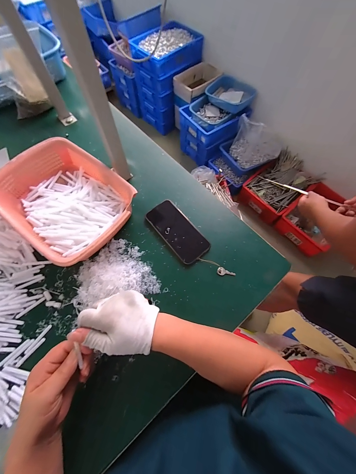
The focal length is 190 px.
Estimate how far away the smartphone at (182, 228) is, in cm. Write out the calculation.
Opposite edges: (154, 207), (200, 258)
Physical size across the line of sight ≈ 16.2 cm
Apparent size = √((200 - 154)² + (258 - 207)²) = 69 px
Depth = focal length · physical size / apparent size = 190 · 16.2 / 69 = 44.6 cm
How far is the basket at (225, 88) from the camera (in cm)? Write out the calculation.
Opposite edges: (209, 84), (250, 105)
Physical size across the line of sight ≈ 30.4 cm
Apparent size = √((250 - 209)² + (105 - 84)²) = 46 px
Depth = focal length · physical size / apparent size = 190 · 30.4 / 46 = 125.6 cm
